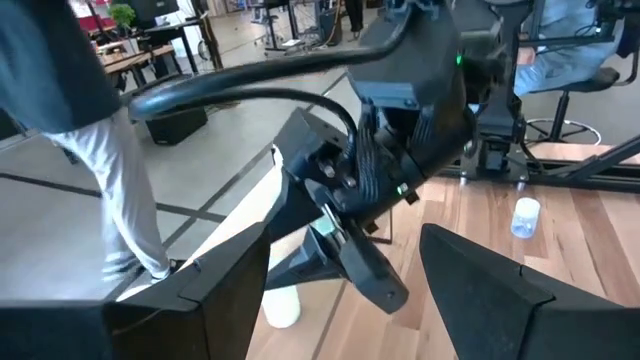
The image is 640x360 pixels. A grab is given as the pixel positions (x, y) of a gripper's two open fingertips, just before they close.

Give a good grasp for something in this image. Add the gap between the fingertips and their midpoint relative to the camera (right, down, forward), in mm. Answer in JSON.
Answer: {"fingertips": [[507, 214], [544, 222]], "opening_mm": 53, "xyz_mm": [330, 58, 521]}

